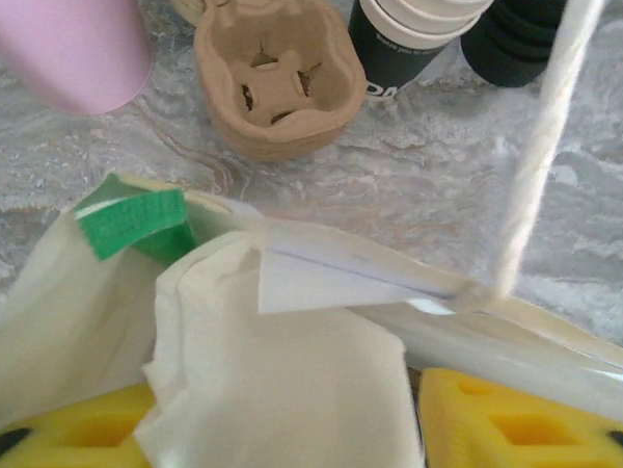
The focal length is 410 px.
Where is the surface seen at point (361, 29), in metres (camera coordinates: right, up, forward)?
(0.036, 0.147, 0.292)

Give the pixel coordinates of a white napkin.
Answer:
(285, 372)

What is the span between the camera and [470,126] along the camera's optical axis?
38.3 centimetres

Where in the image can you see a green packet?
[130,223]

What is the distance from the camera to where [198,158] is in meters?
0.333

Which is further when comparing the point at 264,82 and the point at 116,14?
the point at 264,82

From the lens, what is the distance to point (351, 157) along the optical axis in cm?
35.6

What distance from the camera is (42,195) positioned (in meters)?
0.307

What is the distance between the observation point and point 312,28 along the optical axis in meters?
0.293

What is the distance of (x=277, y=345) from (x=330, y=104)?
257mm

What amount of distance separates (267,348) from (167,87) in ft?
1.078

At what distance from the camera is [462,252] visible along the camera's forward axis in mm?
358

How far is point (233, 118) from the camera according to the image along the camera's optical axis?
0.258 m

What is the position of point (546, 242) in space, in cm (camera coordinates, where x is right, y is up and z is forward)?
(21.7, -0.8, 37.4)

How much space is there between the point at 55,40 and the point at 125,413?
10.13 inches

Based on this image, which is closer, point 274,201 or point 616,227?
point 274,201

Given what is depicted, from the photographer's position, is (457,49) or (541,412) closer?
(541,412)

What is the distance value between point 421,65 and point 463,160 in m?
0.107

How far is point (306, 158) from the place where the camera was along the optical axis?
349 millimetres
